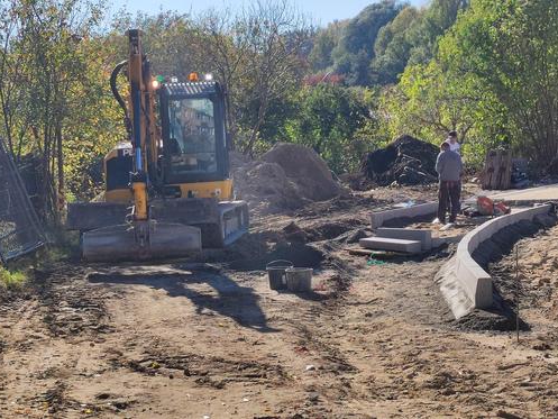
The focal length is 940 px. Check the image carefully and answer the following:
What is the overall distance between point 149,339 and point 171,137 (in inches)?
297

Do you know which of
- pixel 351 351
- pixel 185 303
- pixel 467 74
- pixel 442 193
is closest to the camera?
pixel 351 351

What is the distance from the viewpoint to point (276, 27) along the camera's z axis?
34535mm

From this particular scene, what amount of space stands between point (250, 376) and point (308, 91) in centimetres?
3669

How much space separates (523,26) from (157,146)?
56.7ft

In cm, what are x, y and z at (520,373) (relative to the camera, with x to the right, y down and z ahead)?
(198, 135, 767)

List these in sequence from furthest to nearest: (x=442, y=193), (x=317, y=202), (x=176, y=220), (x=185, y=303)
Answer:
(x=317, y=202) → (x=442, y=193) → (x=176, y=220) → (x=185, y=303)

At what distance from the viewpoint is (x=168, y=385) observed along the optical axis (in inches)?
304

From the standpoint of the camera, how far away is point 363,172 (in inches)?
1365

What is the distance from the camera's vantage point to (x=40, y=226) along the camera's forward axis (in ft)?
58.0

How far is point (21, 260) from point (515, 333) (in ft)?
30.3

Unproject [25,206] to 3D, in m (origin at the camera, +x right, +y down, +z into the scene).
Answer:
(-4.63, -0.06, 17.15)

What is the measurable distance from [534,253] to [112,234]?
6741mm

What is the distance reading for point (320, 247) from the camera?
17.2 metres

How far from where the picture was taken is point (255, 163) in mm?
28058

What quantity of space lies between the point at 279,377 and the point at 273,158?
886 inches

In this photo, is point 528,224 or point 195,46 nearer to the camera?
point 528,224

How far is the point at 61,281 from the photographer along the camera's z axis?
46.5ft

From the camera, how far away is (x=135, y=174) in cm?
1433

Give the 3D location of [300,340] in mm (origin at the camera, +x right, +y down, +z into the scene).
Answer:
(221, 1358, 9678)

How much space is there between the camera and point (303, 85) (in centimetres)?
4411

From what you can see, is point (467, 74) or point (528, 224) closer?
point (528, 224)

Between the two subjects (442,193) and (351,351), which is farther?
(442,193)
